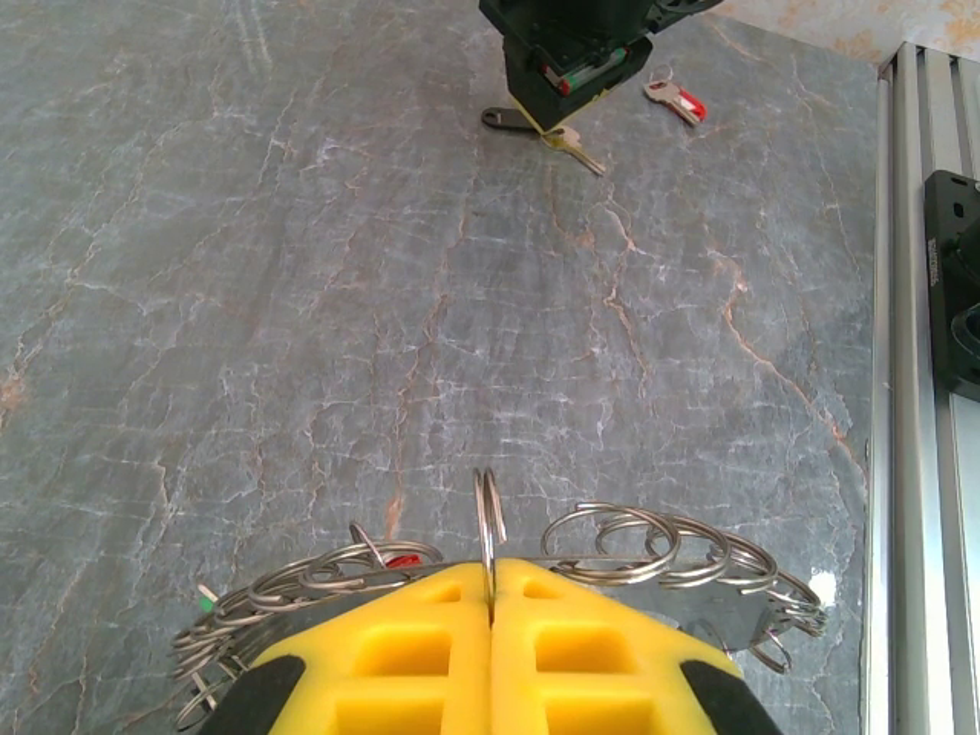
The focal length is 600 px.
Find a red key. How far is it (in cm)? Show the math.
Pixel: (682, 103)
Endpoints: (648, 83), (705, 118)
Size in pixels = √((705 − 648)² + (118 − 83)²) = 67 px
Actual size ≈ 5.1 cm
Distance from the camera = focal length × actual size / size in pixels = 600 × 5.1 / 67 = 45.7 cm
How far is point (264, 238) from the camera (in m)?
0.316
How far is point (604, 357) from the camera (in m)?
0.299
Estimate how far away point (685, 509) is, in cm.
25.8
